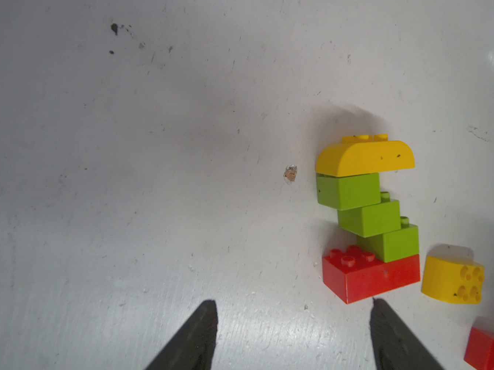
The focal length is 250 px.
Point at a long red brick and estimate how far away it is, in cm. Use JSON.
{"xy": [370, 278], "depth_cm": 16.8}
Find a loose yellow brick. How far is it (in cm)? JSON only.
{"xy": [453, 280], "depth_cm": 21.5}
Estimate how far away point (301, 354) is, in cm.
18.4
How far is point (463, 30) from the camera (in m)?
0.245
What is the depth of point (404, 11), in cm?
21.9
